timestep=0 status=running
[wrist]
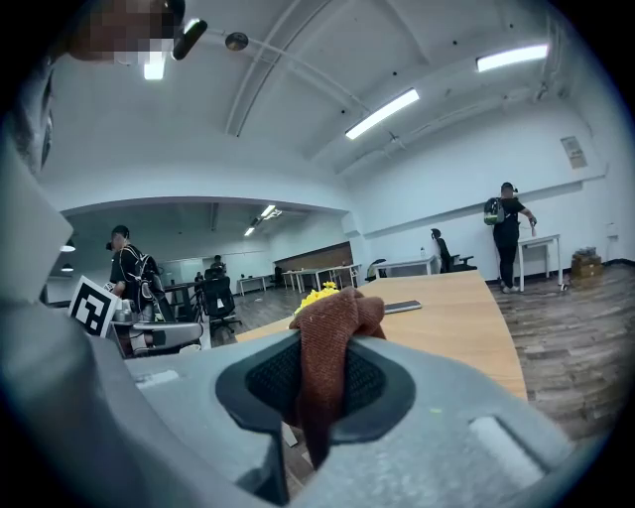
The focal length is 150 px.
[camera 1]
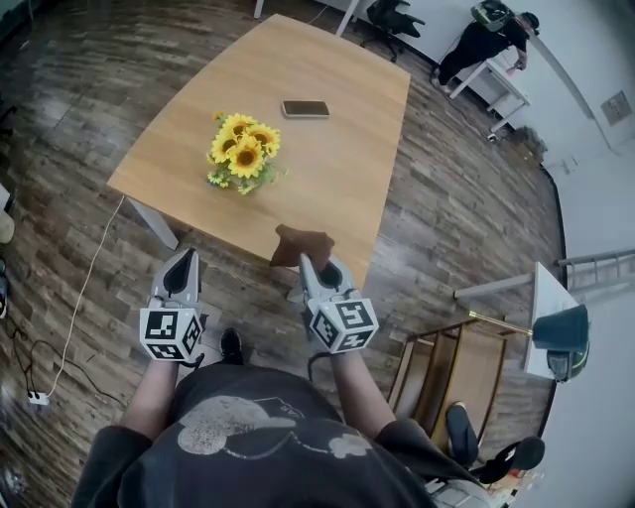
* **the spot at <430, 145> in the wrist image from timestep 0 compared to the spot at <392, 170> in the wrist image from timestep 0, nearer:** The spot at <430, 145> in the wrist image from timestep 0.
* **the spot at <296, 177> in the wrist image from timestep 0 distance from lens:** 276 centimetres.
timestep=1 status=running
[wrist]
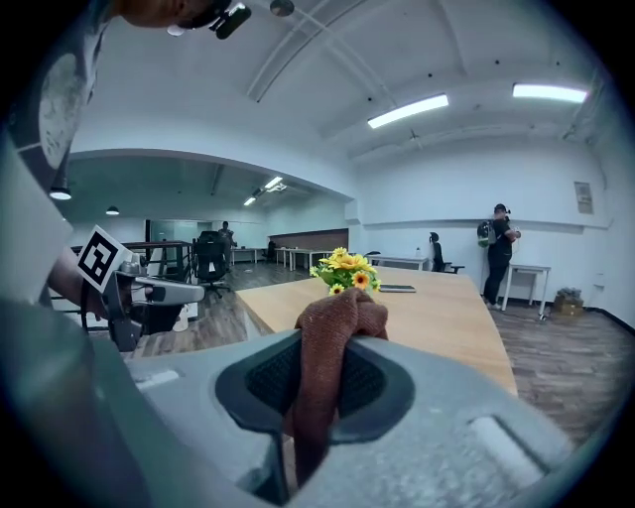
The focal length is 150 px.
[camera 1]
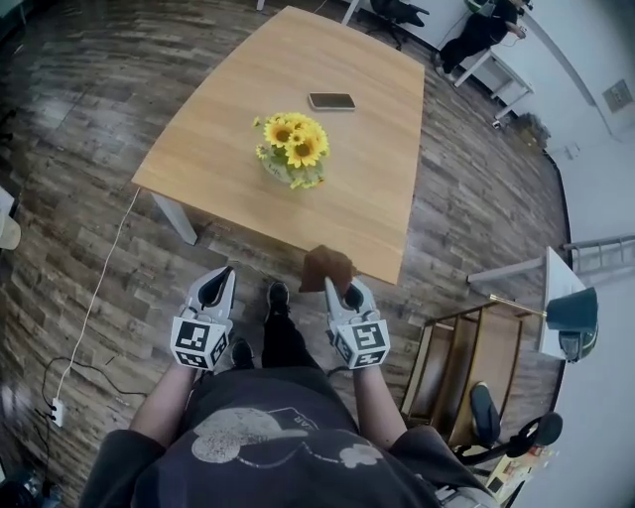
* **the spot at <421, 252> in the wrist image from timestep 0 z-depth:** 209 centimetres.
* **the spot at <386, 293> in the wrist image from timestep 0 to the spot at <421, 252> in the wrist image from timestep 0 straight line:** 176 centimetres.
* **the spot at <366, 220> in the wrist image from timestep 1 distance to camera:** 366 centimetres.
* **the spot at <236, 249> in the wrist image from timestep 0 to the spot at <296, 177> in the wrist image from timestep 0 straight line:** 438 centimetres.
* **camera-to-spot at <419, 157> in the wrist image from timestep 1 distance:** 253 centimetres.
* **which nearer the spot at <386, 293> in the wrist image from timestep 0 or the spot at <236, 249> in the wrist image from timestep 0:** The spot at <386, 293> in the wrist image from timestep 0.
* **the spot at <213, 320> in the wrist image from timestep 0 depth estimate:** 279 centimetres.
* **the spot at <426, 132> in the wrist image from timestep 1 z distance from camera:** 206 centimetres.
